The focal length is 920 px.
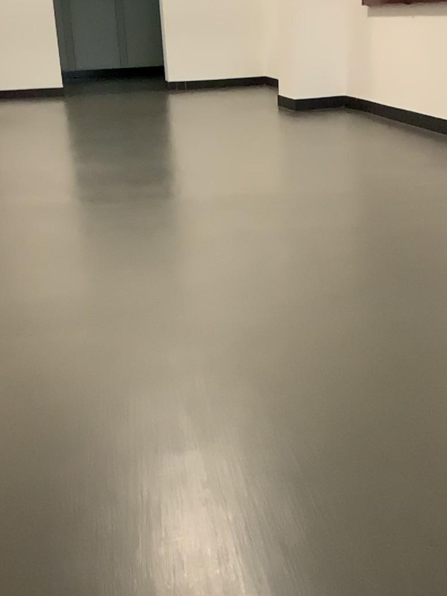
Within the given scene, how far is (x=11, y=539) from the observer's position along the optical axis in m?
1.54

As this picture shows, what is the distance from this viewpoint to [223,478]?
171 centimetres

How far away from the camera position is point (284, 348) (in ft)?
7.80

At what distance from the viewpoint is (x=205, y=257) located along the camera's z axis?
330 cm

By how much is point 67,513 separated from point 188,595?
1.15ft

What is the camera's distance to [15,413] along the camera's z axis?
208cm

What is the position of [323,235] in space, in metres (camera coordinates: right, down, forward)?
(0.38, -0.24, 3.51)

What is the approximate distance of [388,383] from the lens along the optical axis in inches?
83.3

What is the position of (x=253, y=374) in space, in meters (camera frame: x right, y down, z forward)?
(0.07, 0.19, 2.22)

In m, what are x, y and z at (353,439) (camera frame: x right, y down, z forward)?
(0.26, 0.29, 1.84)

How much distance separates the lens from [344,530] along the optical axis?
59.3 inches

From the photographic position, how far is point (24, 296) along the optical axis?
299cm

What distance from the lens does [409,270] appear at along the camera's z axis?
3.01 meters
